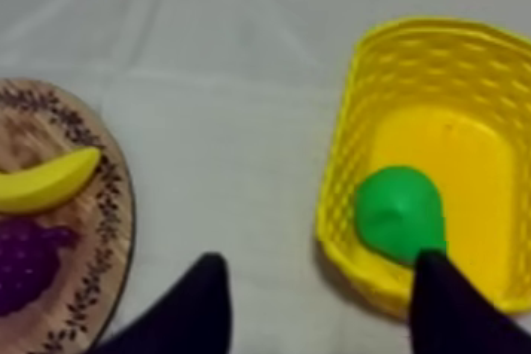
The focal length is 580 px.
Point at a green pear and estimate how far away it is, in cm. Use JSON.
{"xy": [396, 213], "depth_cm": 38.5}
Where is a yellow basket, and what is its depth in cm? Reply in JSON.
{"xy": [467, 40], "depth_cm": 42.6}
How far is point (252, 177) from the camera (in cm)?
45.7
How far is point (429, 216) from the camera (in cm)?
39.3
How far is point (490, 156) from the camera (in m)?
0.477
